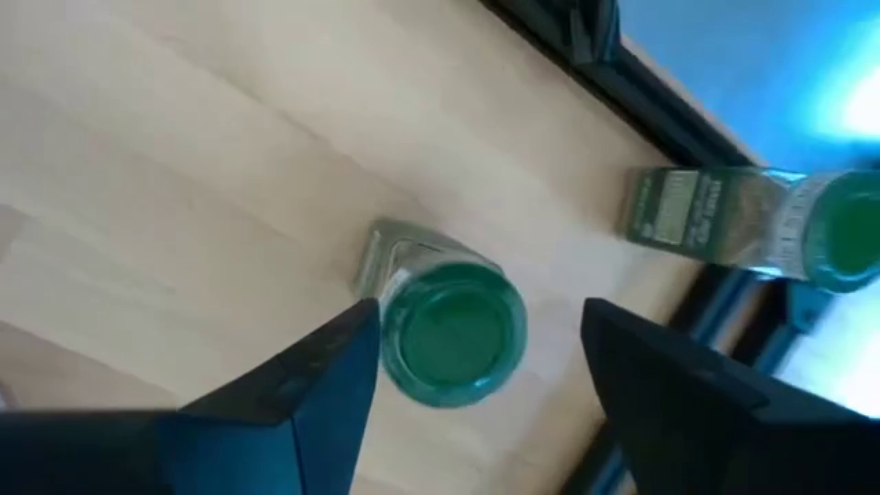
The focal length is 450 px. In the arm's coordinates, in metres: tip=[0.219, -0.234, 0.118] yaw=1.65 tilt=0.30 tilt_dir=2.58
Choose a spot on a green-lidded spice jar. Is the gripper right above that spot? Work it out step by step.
Green-lidded spice jar: pixel (784, 224)
Where the gripper would land: (473, 315)
Gap right in the image ≈ 0.123 m
Gap up in the image ≈ 0.021 m
Image right, in the arm's axes = (cos(yaw), sin(yaw)) = (cos(1.65), sin(1.65)) = (-0.079, 0.997)
Image up, in the arm's axes = (-sin(yaw), cos(yaw)) = (-0.997, -0.079)
Move = gap right × image right + gap up × image up = 0.123 × (-0.079, 0.997) + 0.021 × (-0.997, -0.079) = (-0.031, 0.121) m
New position = tip + move = (0.219, -0.234) + (-0.031, 0.121) = (0.188, -0.113) m
Distance to move = √((-0.031)² + 0.121²) = 0.125 m
Lined up (within 0.02 m)? 0.125 ≥ 0.02, so no
